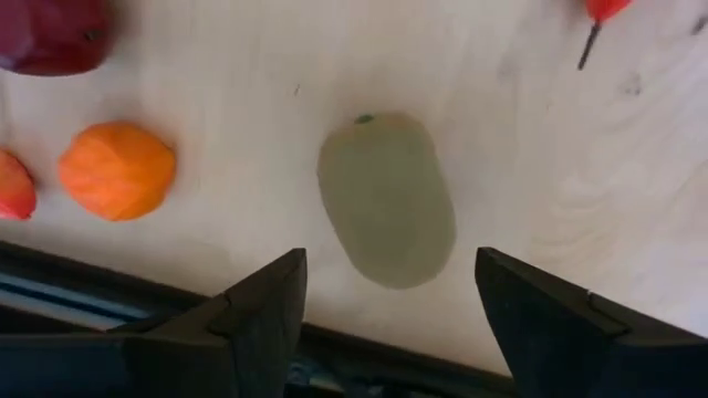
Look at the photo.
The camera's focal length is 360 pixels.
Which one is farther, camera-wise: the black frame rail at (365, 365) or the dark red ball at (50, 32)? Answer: It's the black frame rail.
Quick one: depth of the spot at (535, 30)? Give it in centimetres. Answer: That's 13.3 cm.
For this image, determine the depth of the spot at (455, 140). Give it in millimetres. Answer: It's 154 mm away.
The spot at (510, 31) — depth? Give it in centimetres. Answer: Looks like 13.4 cm.
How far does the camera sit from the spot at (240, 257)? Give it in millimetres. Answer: 191 mm or so.
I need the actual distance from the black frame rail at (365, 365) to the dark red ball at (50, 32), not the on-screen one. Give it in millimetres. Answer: They're about 201 mm apart.
